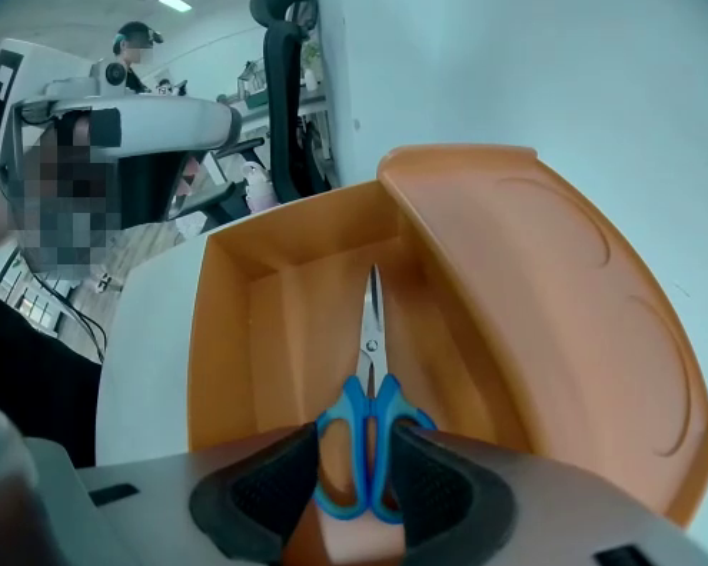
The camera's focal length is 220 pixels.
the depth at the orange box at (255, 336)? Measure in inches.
It's about 6.3 inches away.

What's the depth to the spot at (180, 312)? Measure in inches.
Its depth is about 7.4 inches.

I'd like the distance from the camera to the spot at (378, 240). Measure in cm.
Roughly 20.0 centimeters from the viewpoint.

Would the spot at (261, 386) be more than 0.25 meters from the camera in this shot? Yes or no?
no

